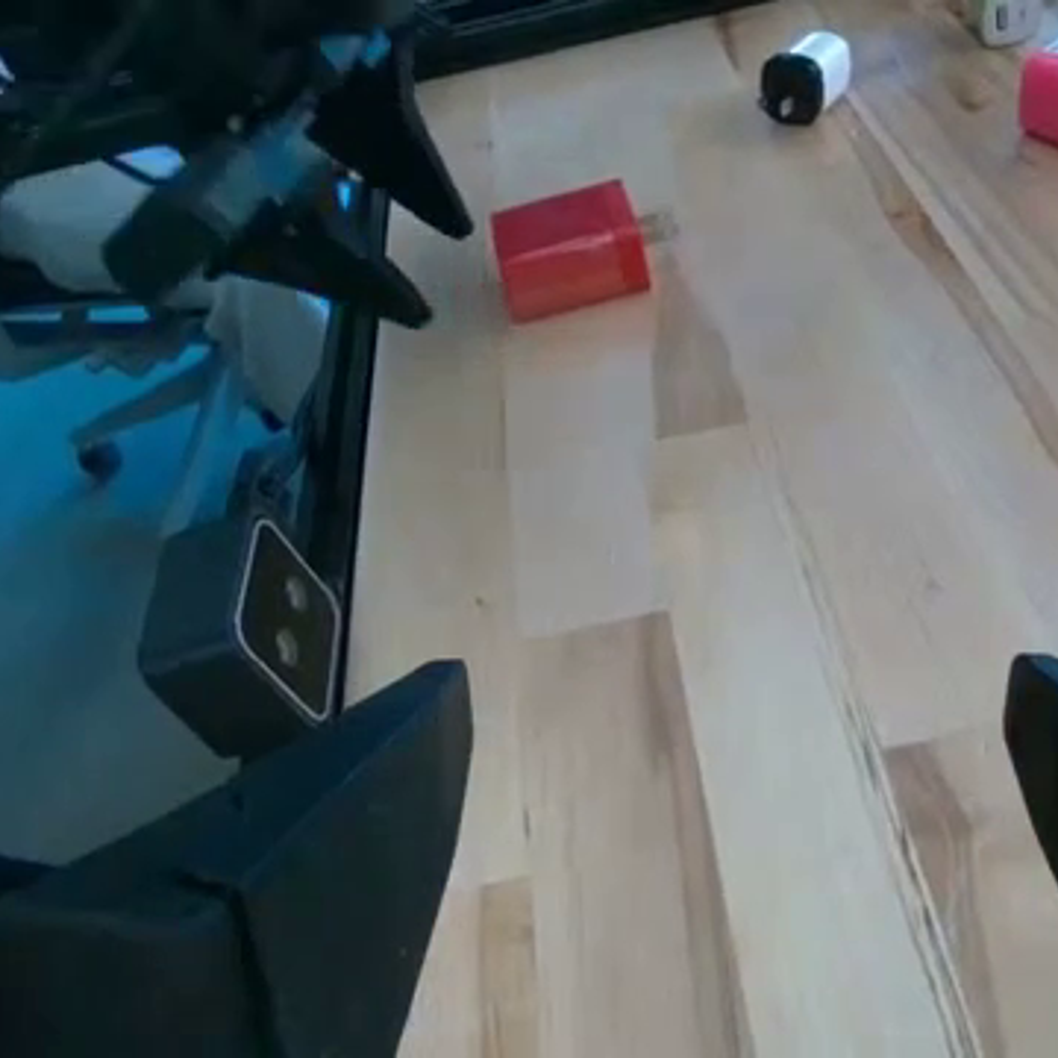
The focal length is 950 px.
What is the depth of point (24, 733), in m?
1.37
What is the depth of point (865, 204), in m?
0.40
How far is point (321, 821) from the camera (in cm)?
6.8
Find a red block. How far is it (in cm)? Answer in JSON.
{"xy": [568, 236], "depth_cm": 36.3}
